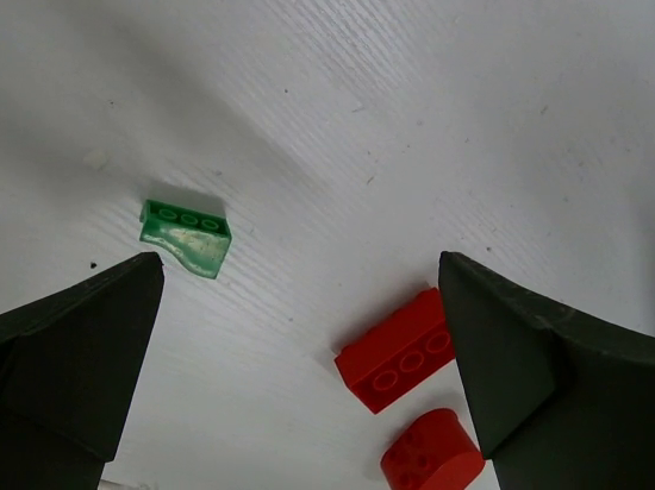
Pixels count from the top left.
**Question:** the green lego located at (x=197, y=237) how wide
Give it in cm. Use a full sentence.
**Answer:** Side to side, the width of the green lego located at (x=197, y=237) is about 2.0 cm.

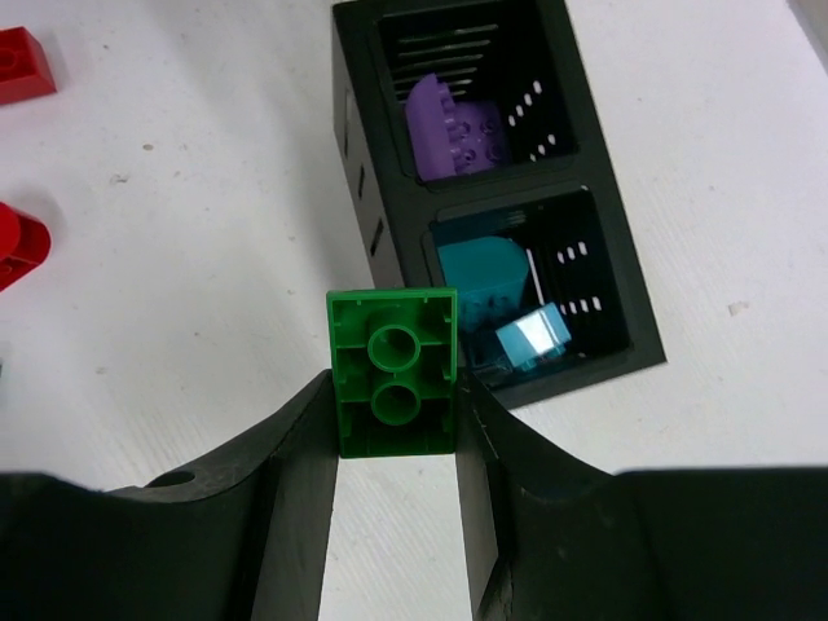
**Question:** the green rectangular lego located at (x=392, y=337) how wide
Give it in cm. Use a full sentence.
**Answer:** Side to side, the width of the green rectangular lego located at (x=392, y=337) is about 3.2 cm.

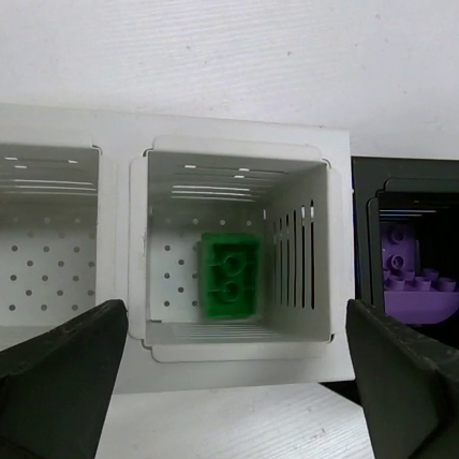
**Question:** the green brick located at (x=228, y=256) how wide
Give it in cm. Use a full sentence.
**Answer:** Side to side, the width of the green brick located at (x=228, y=256) is about 3.4 cm.

